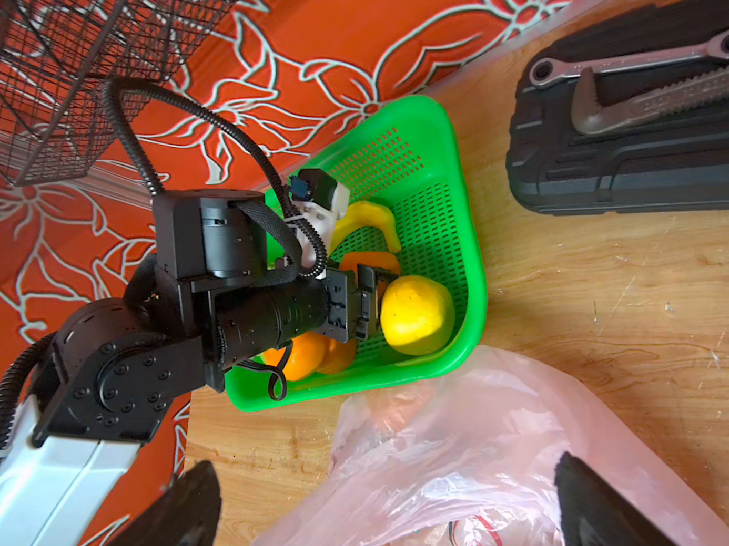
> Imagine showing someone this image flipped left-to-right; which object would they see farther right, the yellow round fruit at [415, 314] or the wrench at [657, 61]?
The yellow round fruit.
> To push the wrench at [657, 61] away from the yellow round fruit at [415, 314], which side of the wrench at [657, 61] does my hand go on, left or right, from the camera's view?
Left.
